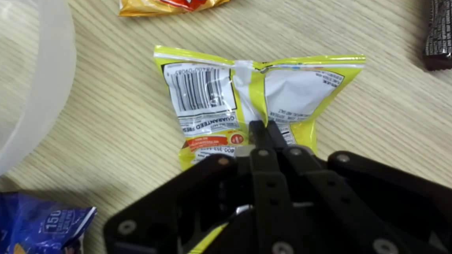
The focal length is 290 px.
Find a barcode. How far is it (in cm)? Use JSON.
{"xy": [197, 85], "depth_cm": 17.3}
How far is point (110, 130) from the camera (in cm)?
23.7
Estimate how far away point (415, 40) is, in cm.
21.4
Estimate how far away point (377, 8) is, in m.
0.216
